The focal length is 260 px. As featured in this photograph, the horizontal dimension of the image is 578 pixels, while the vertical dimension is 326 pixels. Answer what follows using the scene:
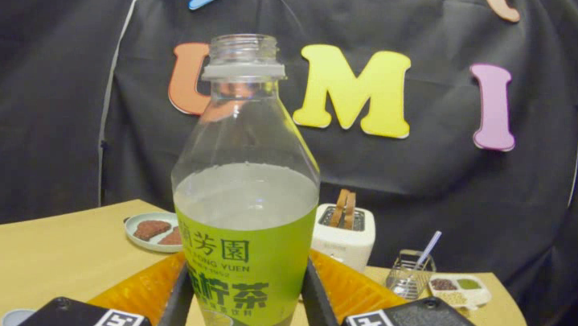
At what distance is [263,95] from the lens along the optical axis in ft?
0.317

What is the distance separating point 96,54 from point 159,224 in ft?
2.605

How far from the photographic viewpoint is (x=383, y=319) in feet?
0.232

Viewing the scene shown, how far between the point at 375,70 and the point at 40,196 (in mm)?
1195

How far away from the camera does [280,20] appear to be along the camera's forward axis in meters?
0.675

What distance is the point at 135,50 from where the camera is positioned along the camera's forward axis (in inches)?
30.56

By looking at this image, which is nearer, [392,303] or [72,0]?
[392,303]

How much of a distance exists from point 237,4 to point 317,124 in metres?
0.545

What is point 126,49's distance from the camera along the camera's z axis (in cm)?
78.3

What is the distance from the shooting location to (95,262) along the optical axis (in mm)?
354

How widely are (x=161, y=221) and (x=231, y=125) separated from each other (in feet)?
1.963

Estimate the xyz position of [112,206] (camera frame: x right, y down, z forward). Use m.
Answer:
(-0.514, 0.158, 0.626)

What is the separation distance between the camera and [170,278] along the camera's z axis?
0.344 ft

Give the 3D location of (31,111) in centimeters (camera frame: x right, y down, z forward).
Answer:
(-86.1, -18.9, 52.5)

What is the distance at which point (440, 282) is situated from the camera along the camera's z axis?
0.450m

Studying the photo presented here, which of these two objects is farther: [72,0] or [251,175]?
[72,0]

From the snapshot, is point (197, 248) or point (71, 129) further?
point (71, 129)

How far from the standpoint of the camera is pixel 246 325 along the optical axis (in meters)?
0.109

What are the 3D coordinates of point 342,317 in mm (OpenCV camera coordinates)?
(24, 69, 82)

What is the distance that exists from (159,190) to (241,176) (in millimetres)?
805

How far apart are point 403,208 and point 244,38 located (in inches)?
25.58
